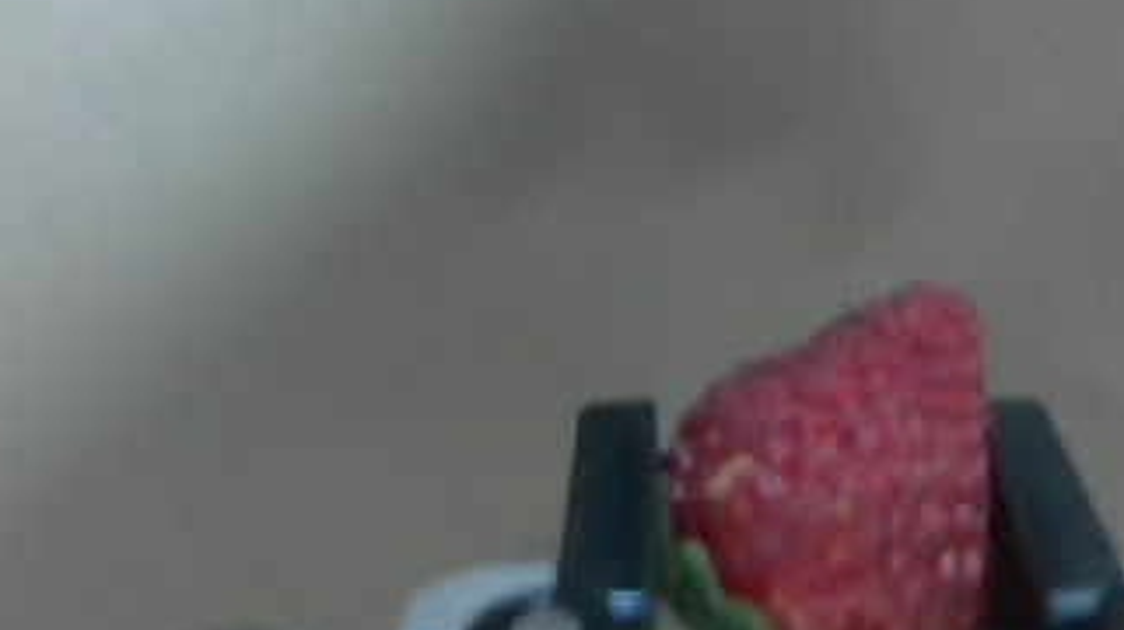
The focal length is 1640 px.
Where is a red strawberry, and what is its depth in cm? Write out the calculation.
Position in the image: (828, 470)
Endpoints: (669, 501), (984, 510)
Apparent span = sqrt((984 - 669)**2 + (510 - 501)**2) = 315 px
Physical span ~ 2.6 cm
Depth = focal length * physical span / apparent span = 1640 * 2.6 / 315 = 13.5 cm
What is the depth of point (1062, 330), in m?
0.17
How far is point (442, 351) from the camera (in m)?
0.18
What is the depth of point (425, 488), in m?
0.18
